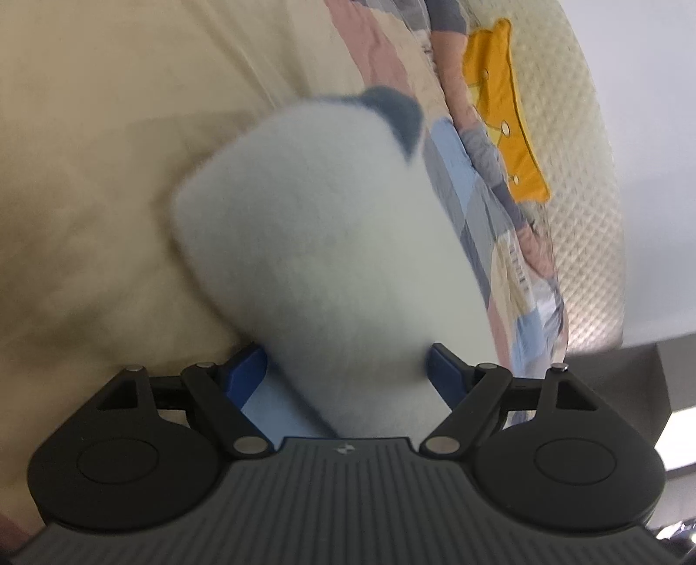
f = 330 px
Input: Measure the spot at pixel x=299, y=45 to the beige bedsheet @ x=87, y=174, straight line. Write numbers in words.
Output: eight inches
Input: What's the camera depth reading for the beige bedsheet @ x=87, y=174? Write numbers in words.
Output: four inches
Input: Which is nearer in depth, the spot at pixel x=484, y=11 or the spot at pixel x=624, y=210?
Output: the spot at pixel x=484, y=11
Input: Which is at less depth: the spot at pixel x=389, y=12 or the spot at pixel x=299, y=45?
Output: the spot at pixel x=299, y=45
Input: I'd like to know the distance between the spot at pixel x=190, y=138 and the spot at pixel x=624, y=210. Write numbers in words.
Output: fifty-nine inches
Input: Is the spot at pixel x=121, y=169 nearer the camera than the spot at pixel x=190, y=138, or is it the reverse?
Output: the spot at pixel x=121, y=169
